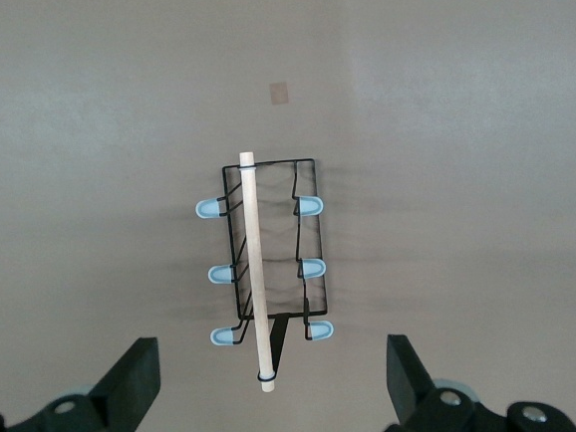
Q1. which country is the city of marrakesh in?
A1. morocco

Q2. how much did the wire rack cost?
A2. i can't tell what the rack cost from a photo.

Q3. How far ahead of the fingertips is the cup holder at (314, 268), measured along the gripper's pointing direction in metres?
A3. 0.248

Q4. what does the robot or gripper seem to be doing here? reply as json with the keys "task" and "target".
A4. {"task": "approaching or lining up with an object, maybe to grasp it", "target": "wire rack with a pale rod"}

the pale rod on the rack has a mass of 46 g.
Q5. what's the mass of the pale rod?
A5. 46 g

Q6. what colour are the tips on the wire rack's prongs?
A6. the tips are light blue.

